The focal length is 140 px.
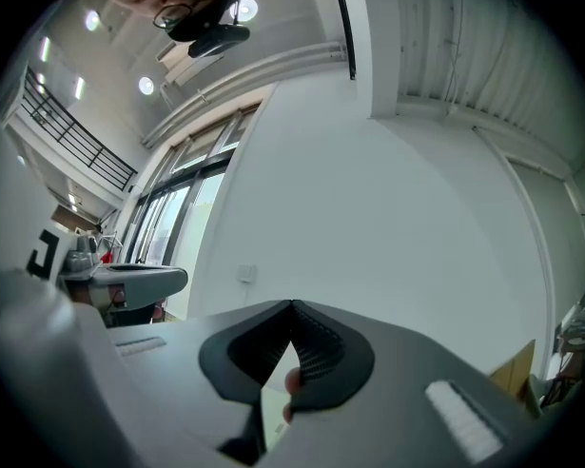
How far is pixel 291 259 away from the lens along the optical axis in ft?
2.077

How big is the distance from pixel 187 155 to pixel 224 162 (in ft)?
7.161

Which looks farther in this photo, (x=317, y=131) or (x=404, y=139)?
(x=317, y=131)

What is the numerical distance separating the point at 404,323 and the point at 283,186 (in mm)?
864

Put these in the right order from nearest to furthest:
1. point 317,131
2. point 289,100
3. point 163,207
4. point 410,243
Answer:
point 410,243 → point 317,131 → point 289,100 → point 163,207

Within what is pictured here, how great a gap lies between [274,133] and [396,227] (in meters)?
1.162

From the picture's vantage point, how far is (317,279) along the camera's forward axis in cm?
56.9

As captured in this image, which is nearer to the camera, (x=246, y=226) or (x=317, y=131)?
(x=246, y=226)

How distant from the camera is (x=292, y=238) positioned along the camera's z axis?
0.668 metres

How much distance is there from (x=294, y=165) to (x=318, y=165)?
0.494 feet

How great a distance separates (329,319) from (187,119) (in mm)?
5049

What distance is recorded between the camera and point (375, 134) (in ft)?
2.500

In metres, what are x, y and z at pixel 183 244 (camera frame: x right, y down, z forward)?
(-1.246, 0.132, 1.403)

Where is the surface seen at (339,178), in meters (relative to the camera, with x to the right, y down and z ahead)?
(0.250, -0.297, 0.715)

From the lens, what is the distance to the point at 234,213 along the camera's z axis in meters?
0.840

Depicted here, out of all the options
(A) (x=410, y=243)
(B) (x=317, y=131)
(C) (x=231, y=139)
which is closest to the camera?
(A) (x=410, y=243)

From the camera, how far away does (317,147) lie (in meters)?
0.851

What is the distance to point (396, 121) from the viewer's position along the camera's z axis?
761mm

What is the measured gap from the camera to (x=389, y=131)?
29.11 inches

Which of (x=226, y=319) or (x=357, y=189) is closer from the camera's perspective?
(x=226, y=319)

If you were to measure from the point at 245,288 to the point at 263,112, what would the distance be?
183.8 cm

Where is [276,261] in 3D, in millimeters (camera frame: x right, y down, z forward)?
(-74, 125, 651)

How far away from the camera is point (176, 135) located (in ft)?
9.685
